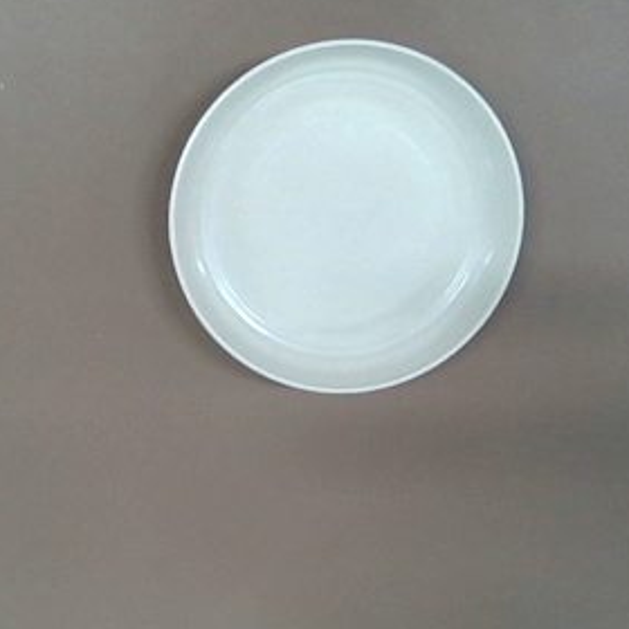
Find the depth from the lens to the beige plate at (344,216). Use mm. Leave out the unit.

504

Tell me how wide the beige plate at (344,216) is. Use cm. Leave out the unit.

19.9

